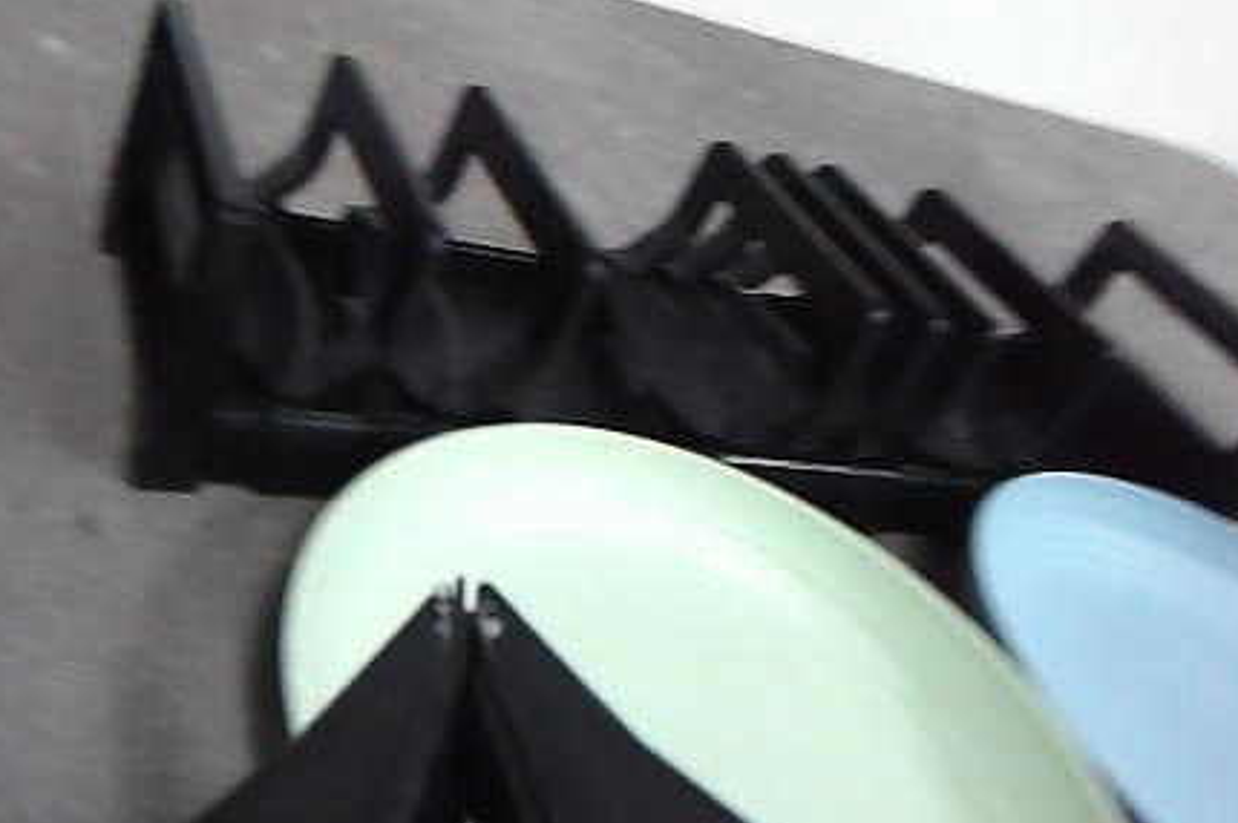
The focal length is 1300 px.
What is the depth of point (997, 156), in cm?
85.7
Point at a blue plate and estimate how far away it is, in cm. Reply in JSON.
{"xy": [1202, 657], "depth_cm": 43.0}
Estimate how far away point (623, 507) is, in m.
0.36
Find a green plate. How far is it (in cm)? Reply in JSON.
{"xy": [761, 643], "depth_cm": 34.7}
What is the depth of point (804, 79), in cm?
84.9
